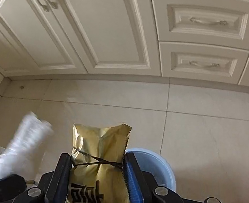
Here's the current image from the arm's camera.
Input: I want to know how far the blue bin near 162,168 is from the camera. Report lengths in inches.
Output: 19.1
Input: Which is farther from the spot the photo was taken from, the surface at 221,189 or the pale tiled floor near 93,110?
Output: pale tiled floor near 93,110
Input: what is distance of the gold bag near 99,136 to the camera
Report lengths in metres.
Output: 0.108
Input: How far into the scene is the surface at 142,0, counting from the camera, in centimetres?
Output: 51.4
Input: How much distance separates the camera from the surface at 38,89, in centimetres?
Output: 107.0
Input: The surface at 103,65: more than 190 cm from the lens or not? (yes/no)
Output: no
